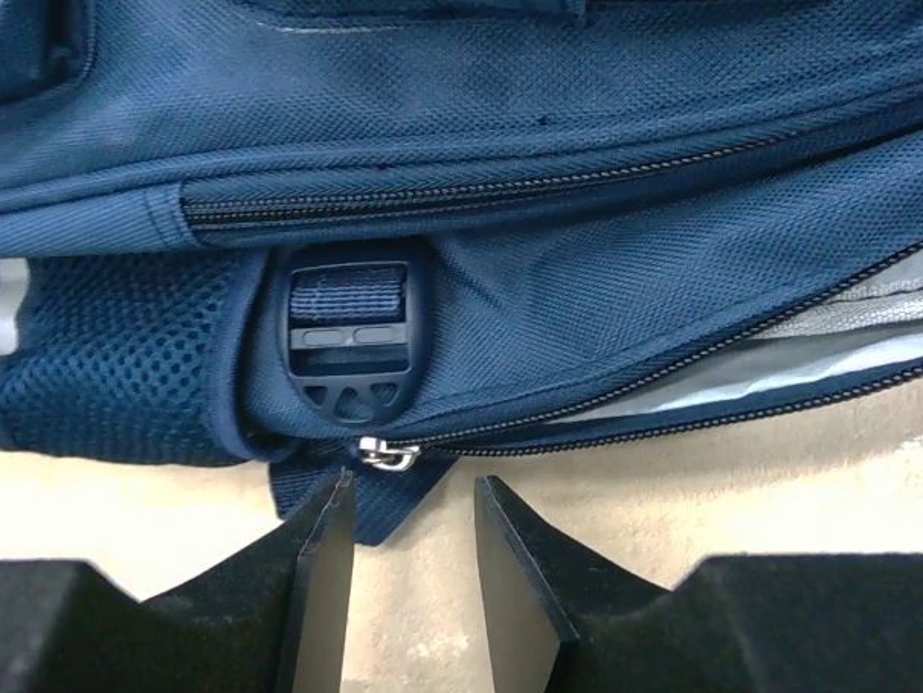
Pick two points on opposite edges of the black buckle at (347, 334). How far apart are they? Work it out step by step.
Physical size ~ 3.2 cm
Opposite edges: (279, 334), (429, 334)
Size in the image = 429 - 279 = 150 px
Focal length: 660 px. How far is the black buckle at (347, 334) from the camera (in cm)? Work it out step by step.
Distance from the camera = focal length * physical size / size in the image = 660 * 3.2 / 150 = 14.1 cm
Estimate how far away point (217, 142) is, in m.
0.12
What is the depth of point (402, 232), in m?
0.13
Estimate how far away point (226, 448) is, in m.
0.15
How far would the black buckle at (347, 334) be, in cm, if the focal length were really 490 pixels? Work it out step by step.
Distance from the camera = focal length * physical size / size in the image = 490 * 3.2 / 150 = 10.5 cm
